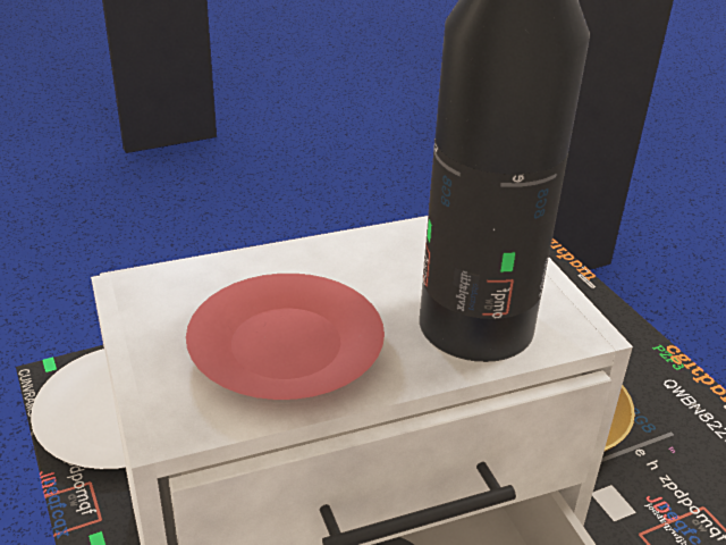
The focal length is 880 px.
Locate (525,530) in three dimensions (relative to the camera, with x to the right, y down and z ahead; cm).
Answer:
(15.1, 23.9, 82.1)

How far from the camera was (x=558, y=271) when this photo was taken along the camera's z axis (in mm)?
735

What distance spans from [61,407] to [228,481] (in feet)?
1.508

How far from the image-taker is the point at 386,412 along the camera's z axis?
1.983 feet

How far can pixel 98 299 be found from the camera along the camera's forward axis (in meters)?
0.686

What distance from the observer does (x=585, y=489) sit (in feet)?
2.455

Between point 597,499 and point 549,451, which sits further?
point 597,499

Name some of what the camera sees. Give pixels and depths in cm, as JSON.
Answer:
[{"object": "plate", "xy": [285, 336], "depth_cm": 65.1}]

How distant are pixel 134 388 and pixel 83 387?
417 mm

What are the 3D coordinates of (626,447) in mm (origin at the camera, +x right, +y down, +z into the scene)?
(284, 189, 952)

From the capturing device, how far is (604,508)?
34.82 inches

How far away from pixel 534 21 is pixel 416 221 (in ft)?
1.014

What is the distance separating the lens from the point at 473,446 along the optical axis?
2.101ft

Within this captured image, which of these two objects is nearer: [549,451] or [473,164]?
[473,164]

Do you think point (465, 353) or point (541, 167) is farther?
point (465, 353)

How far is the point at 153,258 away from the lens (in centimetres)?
273.5

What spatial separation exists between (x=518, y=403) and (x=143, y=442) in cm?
26.1

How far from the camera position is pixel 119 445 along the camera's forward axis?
92.6 centimetres
